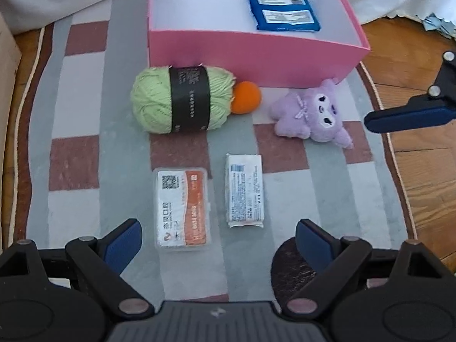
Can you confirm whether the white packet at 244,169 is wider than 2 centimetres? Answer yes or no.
Yes
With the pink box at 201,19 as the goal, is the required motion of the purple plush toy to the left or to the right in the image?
Left
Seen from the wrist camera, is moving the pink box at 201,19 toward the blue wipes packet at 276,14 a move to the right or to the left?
Right
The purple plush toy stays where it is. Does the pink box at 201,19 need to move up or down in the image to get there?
Down
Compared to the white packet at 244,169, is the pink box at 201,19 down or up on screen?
Up
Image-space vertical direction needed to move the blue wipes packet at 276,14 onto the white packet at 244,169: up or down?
Down
